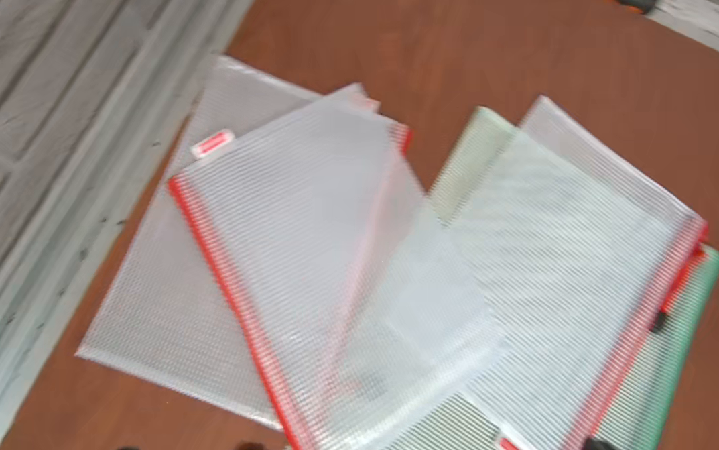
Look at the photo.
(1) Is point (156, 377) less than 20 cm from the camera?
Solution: No.
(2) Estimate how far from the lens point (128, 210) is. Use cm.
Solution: 35.9
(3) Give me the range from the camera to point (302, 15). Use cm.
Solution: 41.1
